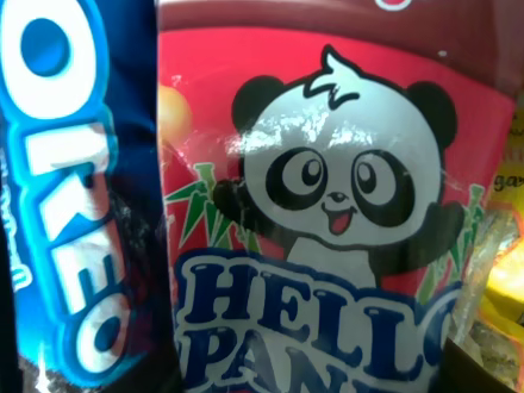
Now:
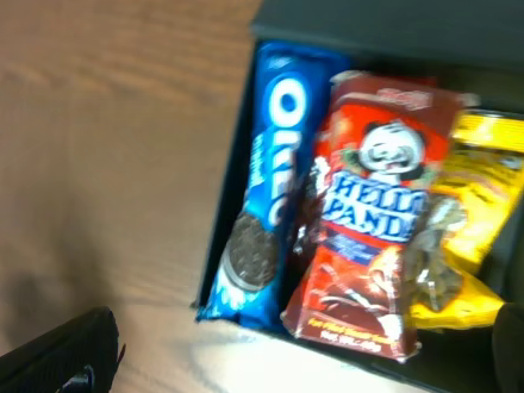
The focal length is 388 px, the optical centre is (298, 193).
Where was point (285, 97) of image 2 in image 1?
[33, 31]
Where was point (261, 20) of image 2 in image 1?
out of view
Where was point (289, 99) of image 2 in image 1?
[47, 36]
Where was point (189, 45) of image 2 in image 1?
out of view
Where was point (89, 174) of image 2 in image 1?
out of view
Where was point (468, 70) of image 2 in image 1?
out of view
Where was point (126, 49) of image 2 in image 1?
out of view
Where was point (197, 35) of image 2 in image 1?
out of view
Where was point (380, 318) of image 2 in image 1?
out of view
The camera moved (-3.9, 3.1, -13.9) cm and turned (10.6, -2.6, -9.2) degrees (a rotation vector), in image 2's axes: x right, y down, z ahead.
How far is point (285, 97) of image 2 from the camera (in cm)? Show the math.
In image 1: (33, 31)
Lens distortion: small
Corrected for the turn = (33, 31) rotated by (-10.6, 2.6, 9.2) degrees = (95, 78)
Shift in x = 95 − 285 = -190 px
Pixels from centre = 95 − 298 = -203 px
Depth = (focal length × move right − pixels from centre × move ahead) / shift = (388 × (-3.9) − (-203) × (-13.9)) / (-190) = (-1513.2 − 2821.7) / (-190) = -4334.9 / (-190) = 22.8 cm
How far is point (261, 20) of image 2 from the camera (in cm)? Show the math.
In image 1: out of view, so can't triangulate
Depth by eye ≈ 23.6 cm
